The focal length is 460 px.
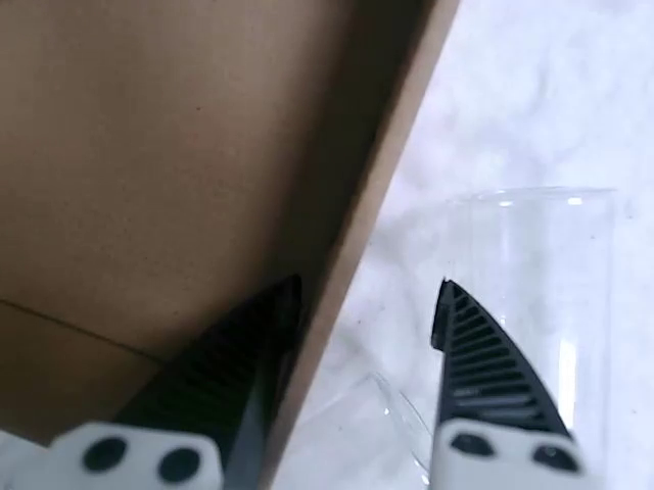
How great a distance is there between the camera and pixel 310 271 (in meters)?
0.150

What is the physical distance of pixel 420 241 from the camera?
6.00 inches

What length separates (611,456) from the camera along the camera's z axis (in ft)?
0.523

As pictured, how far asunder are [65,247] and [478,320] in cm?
13.0

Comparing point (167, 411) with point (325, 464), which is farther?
point (325, 464)

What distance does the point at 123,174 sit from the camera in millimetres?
148

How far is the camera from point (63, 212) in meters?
0.150

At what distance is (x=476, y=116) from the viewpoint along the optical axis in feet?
0.488

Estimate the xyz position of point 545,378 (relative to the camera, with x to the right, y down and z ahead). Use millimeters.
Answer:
(70, 45, 157)

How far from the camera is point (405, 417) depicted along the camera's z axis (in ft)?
0.515

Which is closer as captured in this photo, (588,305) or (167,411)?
(167,411)

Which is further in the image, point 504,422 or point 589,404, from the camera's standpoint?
point 589,404

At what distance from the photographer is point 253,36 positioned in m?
0.144

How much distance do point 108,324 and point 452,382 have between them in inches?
4.50

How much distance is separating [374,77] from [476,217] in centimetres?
5.6

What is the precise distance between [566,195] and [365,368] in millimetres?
87

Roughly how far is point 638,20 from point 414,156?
83mm

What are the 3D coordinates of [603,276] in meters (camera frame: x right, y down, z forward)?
(0.088, 0.010, 0.153)

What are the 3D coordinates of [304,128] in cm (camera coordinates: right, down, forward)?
(-1.1, -3.7, 14.6)

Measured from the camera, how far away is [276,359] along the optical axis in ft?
0.364

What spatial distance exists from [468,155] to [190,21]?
97mm
